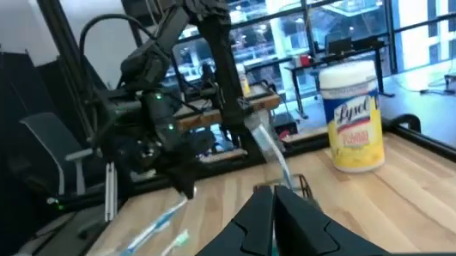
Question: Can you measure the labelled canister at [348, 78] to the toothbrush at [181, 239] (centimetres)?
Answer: 41.9 cm

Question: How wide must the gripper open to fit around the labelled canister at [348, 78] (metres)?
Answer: 0.101 m

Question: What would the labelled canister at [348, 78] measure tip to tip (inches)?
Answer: 8.4 in

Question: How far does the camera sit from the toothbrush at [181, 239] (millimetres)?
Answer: 498 mm

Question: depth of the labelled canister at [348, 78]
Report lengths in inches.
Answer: 20.1 in

